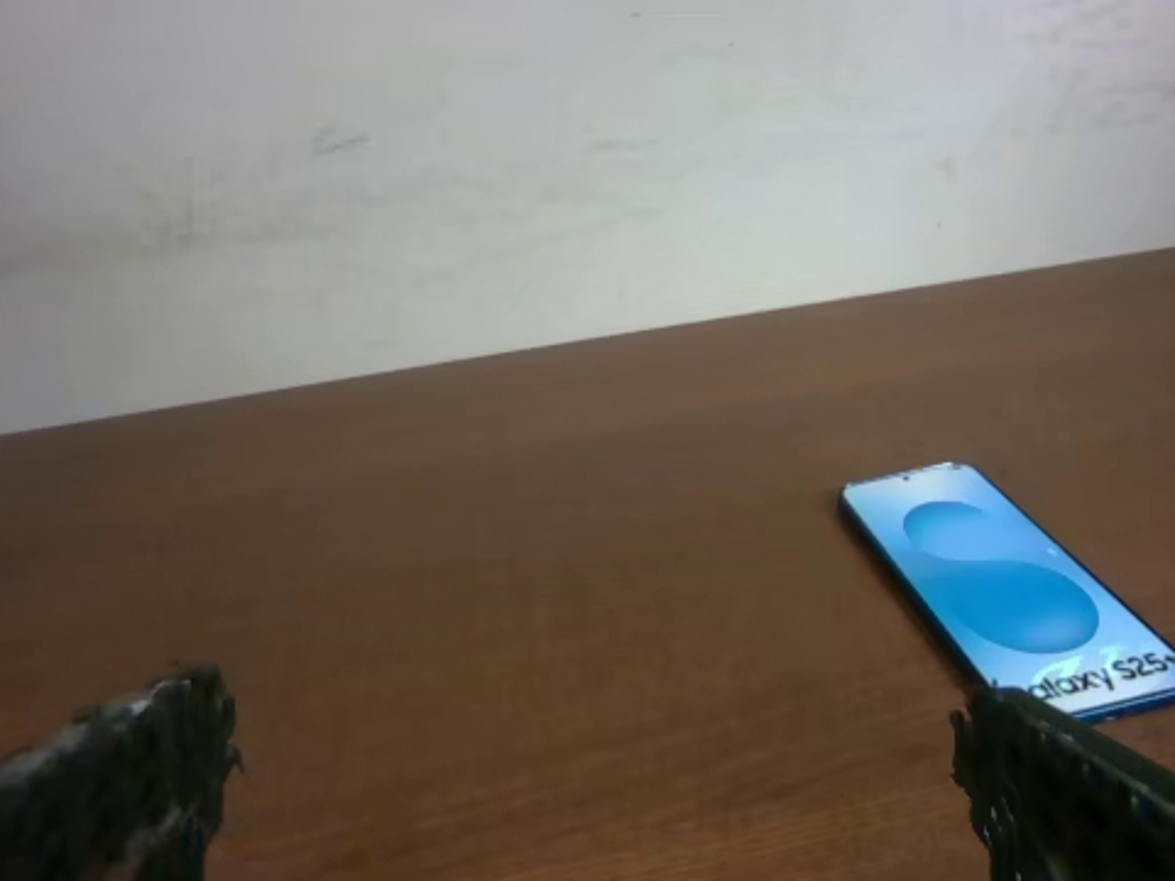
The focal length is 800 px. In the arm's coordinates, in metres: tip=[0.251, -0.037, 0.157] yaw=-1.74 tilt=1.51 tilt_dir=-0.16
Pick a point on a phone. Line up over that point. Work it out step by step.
Phone: pixel (1019, 595)
Where the gripper would land: below the picture
Gap right in the picture ≈ 0.156 m
Gap up in the picture ≈ 0.193 m
Picture right, in the arm's axes = (cos(yaw), sin(yaw)) = (cos(-1.74), sin(-1.74)) = (-0.168, -0.986)
Picture up, in the arm's axes = (-sin(yaw), cos(yaw)) = (0.986, -0.168)
Move = gap right * picture right + gap up * picture up = 0.156 * (-0.168, -0.986) + 0.193 * (0.986, -0.168) = (0.164, -0.186) m
Goal = tip + move = (0.251, -0.037) + (0.164, -0.186) = (0.415, -0.223) m
Length of the move = sqrt(0.164^2 + (-0.186)^2) = 0.248 m
Lined up before moving (within 0.02 m)? 0.248 >= 0.02, so no
